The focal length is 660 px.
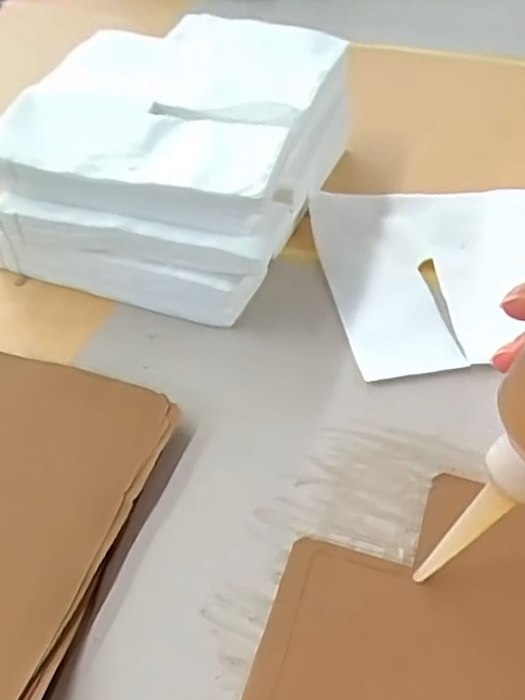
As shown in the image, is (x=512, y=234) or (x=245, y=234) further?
(x=512, y=234)

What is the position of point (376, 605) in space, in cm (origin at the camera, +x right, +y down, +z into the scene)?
(4.9, 10.9, 28.0)

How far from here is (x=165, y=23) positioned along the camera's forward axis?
31.48 inches

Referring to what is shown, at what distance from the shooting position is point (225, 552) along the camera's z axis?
29.7 centimetres

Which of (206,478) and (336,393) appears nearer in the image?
(206,478)

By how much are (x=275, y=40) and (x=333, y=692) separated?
43.7cm

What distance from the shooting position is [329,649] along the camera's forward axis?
267 millimetres

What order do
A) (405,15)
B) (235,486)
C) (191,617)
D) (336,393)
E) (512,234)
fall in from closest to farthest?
(191,617)
(235,486)
(336,393)
(512,234)
(405,15)

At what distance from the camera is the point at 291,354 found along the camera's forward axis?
0.39 meters

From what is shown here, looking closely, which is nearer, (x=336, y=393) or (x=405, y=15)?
(x=336, y=393)

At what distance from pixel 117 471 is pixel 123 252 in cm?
13.6

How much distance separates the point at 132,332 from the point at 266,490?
0.14 meters

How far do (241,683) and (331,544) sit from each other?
0.07m

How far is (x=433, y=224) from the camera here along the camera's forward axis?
45.2 cm

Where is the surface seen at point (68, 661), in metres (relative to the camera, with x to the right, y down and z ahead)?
(-0.078, 0.126, 0.264)

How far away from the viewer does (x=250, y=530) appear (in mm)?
305

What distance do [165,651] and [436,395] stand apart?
0.19 metres

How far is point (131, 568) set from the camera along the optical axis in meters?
0.29

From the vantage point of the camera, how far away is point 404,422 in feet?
1.13

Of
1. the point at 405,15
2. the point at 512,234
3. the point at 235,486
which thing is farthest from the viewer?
the point at 405,15

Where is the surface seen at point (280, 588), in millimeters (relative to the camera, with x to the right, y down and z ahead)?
(8, 104, 286)

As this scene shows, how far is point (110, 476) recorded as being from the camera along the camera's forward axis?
1.031ft

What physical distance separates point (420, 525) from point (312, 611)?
0.07 meters
